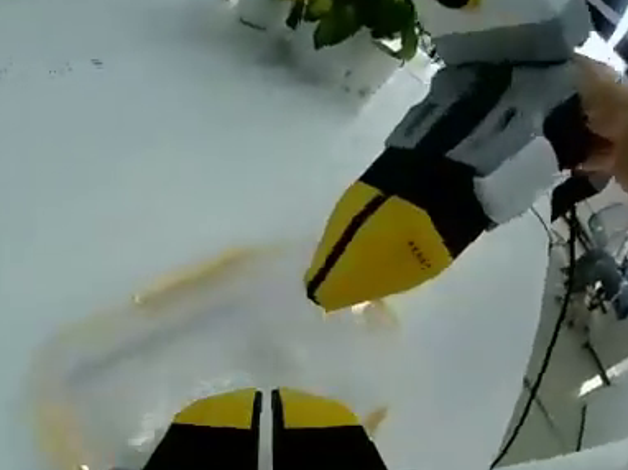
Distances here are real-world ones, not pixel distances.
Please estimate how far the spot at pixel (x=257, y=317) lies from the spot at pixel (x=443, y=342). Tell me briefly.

Roughly 188 mm in a straight line.

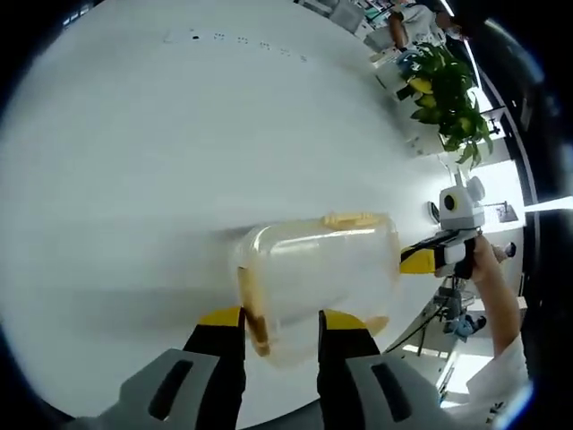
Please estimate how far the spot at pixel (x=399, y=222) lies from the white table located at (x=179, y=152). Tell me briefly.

Roughly 394 mm in a straight line.

